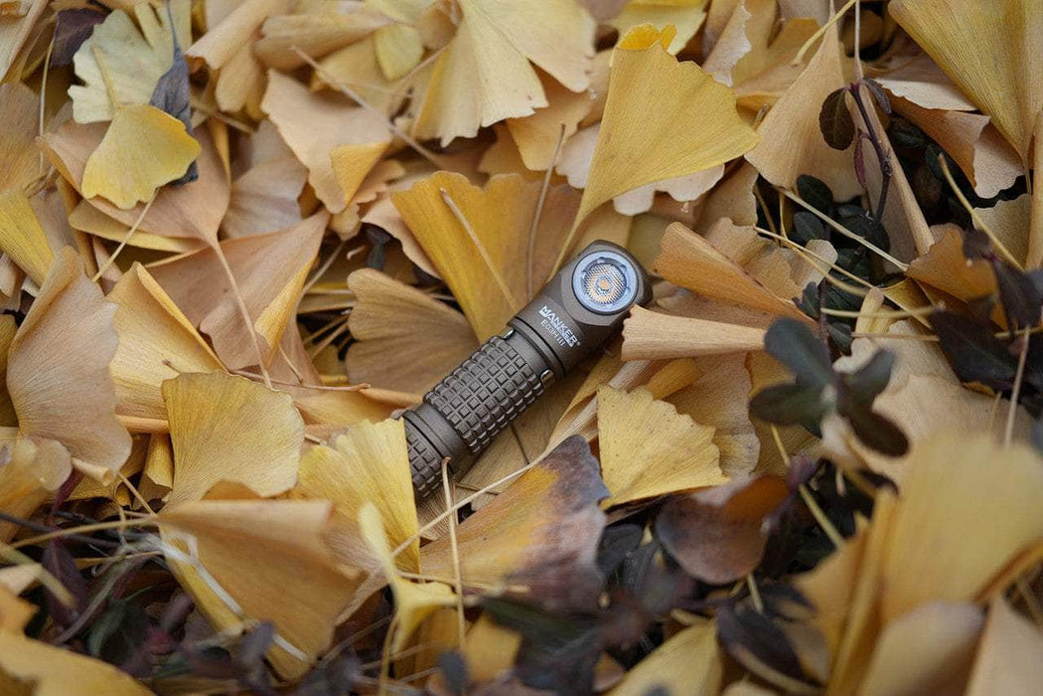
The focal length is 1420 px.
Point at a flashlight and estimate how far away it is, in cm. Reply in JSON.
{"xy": [521, 360], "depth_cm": 34.9}
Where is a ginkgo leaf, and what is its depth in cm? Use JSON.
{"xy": [68, 368], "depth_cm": 32.2}
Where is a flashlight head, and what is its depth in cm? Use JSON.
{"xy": [583, 304], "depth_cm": 35.1}
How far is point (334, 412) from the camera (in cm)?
35.7
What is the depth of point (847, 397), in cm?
29.3
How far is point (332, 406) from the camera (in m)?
0.358
